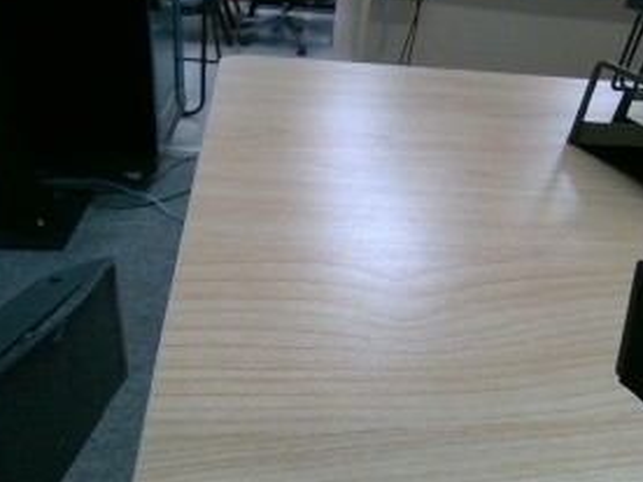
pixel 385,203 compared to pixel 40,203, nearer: pixel 385,203
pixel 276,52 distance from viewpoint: 119.0 inches
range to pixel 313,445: 5.8 inches
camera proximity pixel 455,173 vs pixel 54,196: pixel 455,173
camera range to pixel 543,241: 10.0 inches
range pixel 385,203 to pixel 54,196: 54.2 inches
